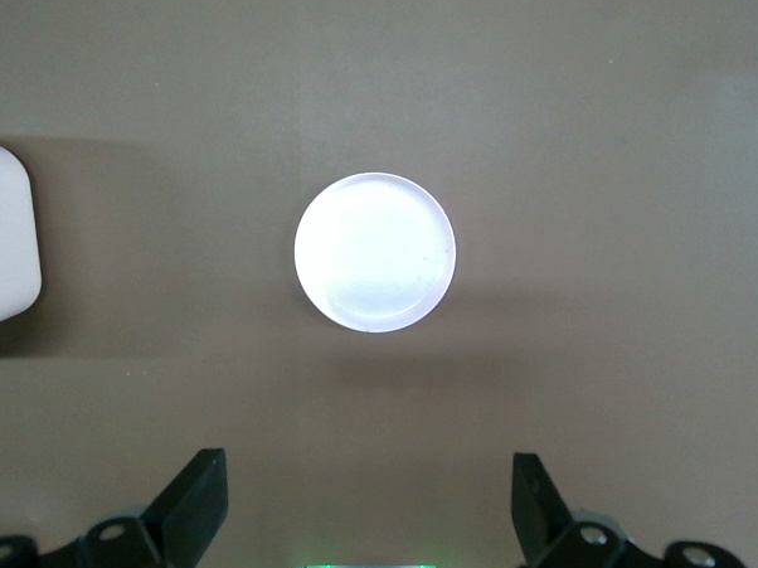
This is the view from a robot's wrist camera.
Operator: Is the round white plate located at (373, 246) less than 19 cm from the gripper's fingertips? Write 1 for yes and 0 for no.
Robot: 0
